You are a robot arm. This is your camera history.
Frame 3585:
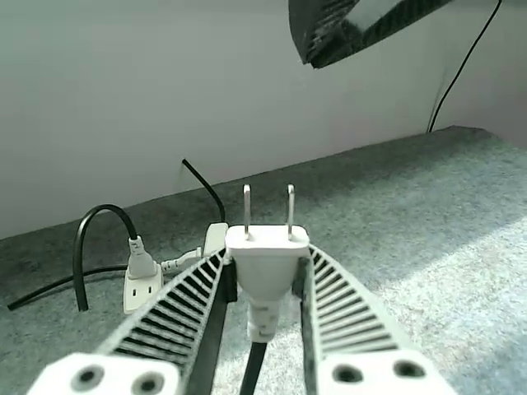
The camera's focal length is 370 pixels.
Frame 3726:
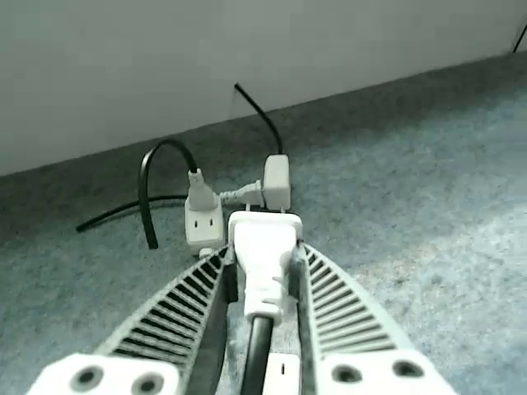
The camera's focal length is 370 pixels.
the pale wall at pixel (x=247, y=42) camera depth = 16 inches
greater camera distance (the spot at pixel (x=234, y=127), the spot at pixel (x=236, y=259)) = The spot at pixel (x=234, y=127)
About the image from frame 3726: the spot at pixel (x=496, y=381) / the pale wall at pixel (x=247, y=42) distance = 14 inches
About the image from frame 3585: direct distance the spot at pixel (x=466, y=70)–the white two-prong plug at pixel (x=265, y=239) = 26 inches
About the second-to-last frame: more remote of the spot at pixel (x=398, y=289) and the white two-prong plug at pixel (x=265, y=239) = The spot at pixel (x=398, y=289)
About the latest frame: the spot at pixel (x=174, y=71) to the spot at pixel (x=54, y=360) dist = 11 inches
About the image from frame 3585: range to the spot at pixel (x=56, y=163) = 15 inches
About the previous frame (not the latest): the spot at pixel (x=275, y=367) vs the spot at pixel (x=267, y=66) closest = The spot at pixel (x=275, y=367)
